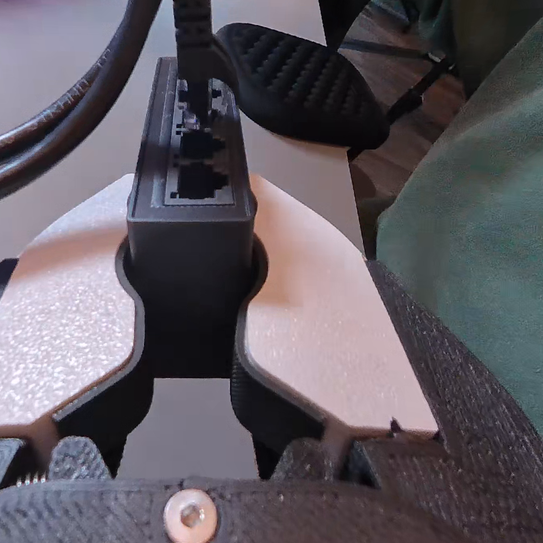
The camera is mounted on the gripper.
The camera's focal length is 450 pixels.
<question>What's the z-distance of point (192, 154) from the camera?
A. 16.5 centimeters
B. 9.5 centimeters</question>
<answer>B</answer>
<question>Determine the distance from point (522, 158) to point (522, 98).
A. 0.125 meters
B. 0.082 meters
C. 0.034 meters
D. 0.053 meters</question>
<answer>D</answer>
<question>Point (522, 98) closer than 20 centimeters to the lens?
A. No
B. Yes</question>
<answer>A</answer>
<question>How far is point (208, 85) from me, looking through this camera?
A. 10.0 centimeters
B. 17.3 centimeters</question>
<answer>A</answer>
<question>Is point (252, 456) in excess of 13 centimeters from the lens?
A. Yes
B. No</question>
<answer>A</answer>
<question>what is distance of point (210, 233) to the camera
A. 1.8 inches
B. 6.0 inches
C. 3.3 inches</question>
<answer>C</answer>
